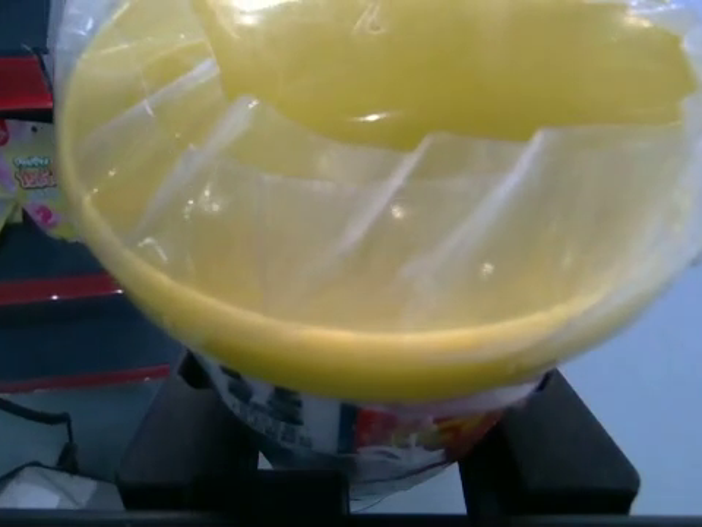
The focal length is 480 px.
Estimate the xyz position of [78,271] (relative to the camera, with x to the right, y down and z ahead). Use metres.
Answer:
(-0.422, 0.013, 0.703)

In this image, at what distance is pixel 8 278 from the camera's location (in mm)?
679

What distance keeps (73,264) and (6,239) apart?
0.117m

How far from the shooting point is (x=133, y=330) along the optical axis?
1.057m

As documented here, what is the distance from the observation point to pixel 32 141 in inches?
22.97

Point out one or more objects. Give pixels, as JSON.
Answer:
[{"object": "yellow-lidded chip can", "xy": [383, 191]}]

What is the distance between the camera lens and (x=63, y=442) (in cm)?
101.4

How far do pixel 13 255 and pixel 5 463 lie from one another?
1.919 ft

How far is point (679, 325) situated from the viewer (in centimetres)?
147.4

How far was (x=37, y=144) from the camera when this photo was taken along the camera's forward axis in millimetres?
585

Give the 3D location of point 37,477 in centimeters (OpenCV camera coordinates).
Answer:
(-56.7, 38.8, 81.2)

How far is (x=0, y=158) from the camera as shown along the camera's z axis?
59.1cm

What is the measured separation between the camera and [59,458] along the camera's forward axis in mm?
994
